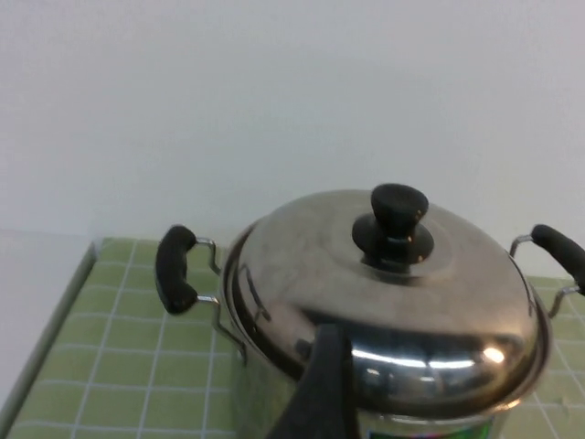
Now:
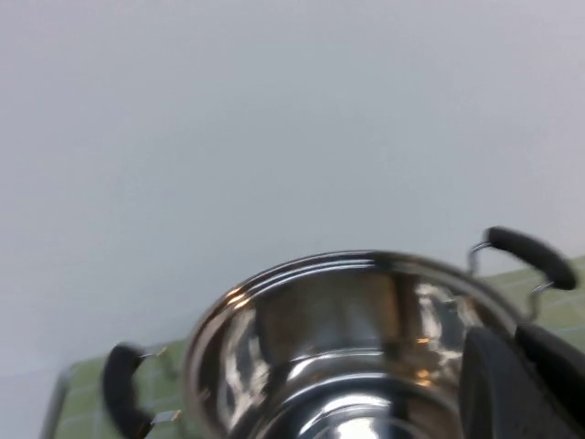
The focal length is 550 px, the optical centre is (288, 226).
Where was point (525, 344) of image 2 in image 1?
on the gripper
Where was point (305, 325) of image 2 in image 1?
hidden
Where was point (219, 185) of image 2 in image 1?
[291, 112]
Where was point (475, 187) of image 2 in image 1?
[528, 187]
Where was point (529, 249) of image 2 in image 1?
[570, 253]
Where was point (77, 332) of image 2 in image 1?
[118, 211]
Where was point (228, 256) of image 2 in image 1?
[276, 183]
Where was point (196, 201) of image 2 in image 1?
[265, 122]
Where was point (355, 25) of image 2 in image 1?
out of view
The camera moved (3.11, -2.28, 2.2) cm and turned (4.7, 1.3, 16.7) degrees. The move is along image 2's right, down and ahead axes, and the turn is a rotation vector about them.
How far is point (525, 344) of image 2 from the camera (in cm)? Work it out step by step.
In image 1: it moves with the camera, so can't triangulate
Estimated depth ≈ 10.1 cm
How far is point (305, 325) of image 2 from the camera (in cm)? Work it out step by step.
In image 1: hidden, so can't triangulate
Estimated depth ≈ 48.4 cm
